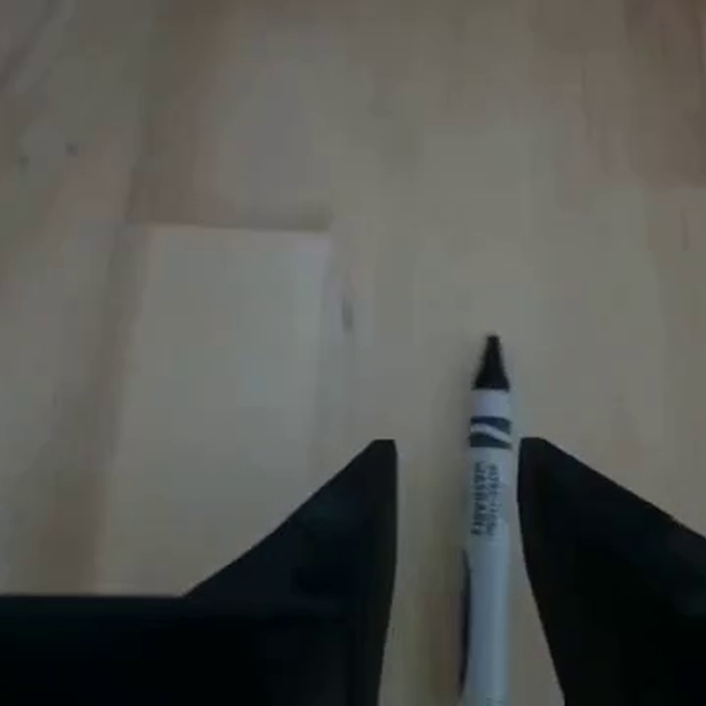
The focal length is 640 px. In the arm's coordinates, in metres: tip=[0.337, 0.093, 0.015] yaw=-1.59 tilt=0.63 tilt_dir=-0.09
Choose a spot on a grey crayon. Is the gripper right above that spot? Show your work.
Grey crayon: pixel (481, 530)
Going straight down, the gripper lands at: (446, 476)
Gap right in the picture ≈ 0.004 m
Gap up in the picture ≈ -0.011 m
Picture right, in the arm's axes = (cos(yaw), sin(yaw)) = (cos(-1.59), sin(-1.59)) = (-0.019, -1.000)
Picture up, in the arm's axes = (-sin(yaw), cos(yaw)) = (1.000, -0.019)
Move = gap right × picture right + gap up × picture up = 0.004 × (-0.019, -1.000) + (-0.011) × (1.000, -0.019) = (-0.011, -0.004) m
Target = tip + move = (0.337, 0.093) + (-0.011, -0.004) = (0.326, 0.089) m
Distance to move = √((-0.011)² + (-0.004)²) = 0.012 m
Lined up (within 0.02 m)? 0.012 < 0.02, so yes
